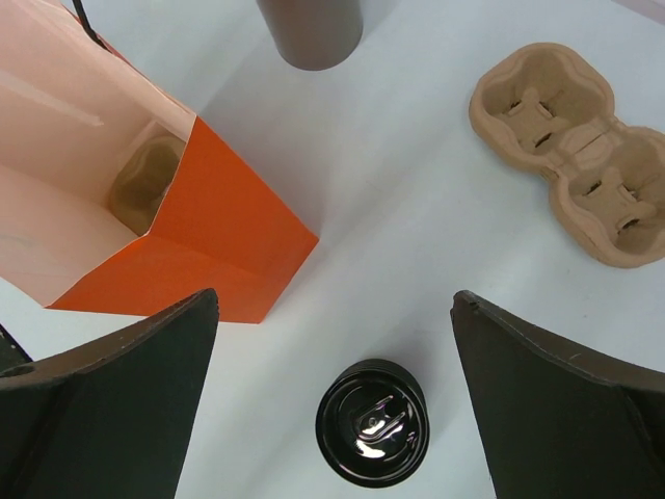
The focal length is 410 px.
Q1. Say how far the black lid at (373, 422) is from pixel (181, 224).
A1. around 230 millimetres

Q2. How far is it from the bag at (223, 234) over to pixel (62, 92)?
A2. around 230 millimetres

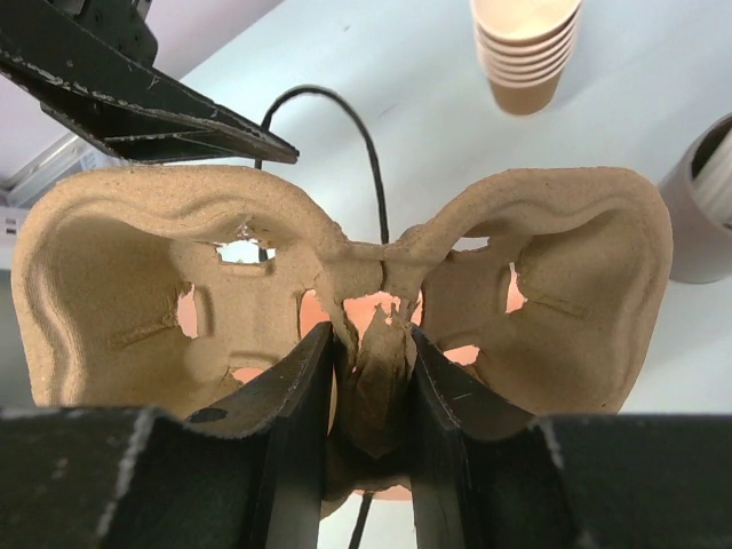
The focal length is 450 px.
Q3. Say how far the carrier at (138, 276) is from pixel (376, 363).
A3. around 91 millimetres

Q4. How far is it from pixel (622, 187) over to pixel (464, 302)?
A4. around 65 millimetres

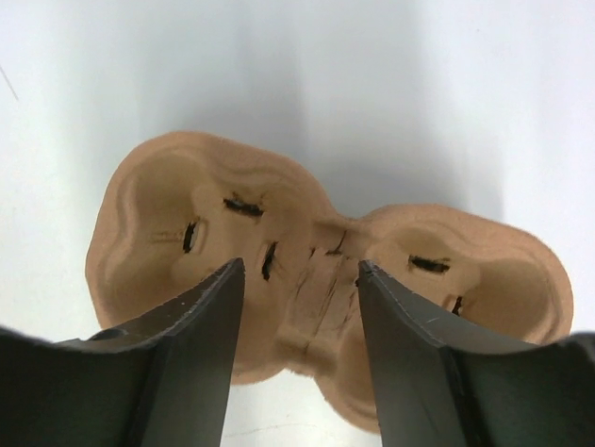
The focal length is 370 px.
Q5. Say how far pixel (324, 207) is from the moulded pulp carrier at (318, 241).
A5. around 22 millimetres

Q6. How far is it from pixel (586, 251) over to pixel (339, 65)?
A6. around 200 millimetres

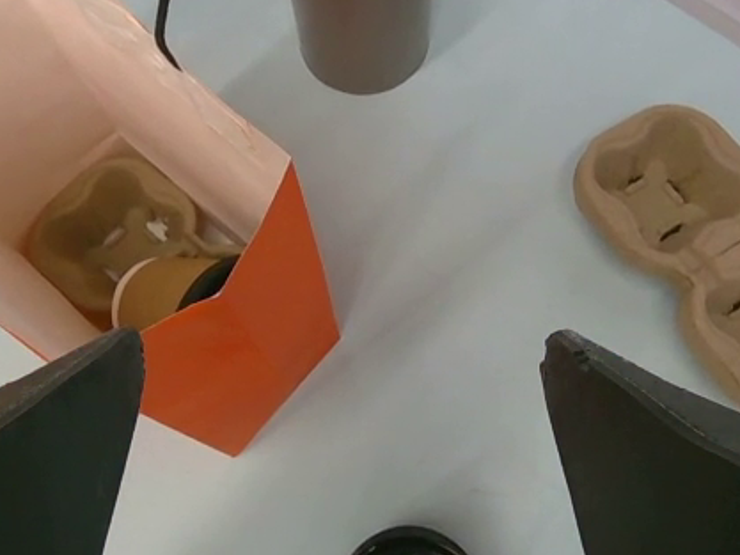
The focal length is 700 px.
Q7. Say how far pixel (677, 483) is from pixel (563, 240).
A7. around 432 millimetres

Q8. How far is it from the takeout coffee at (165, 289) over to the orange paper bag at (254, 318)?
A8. around 127 millimetres

